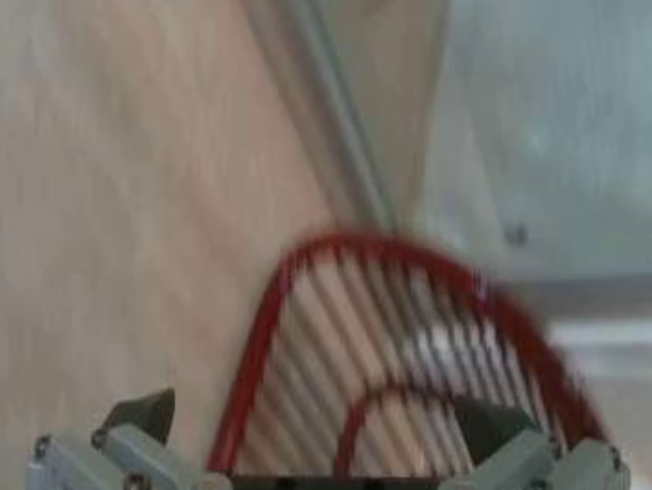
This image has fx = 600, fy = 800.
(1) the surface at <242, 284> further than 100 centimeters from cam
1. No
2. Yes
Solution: 1.
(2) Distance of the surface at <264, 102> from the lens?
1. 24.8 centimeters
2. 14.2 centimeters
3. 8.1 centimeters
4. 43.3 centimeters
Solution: 4.
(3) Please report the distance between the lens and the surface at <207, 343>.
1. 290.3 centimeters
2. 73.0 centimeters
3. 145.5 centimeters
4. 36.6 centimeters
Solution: 4.
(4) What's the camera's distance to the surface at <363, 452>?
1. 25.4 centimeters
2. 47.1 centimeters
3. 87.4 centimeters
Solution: 2.
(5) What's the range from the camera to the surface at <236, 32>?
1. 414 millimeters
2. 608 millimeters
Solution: 1.
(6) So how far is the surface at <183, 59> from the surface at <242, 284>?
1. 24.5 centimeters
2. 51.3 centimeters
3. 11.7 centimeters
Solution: 3.
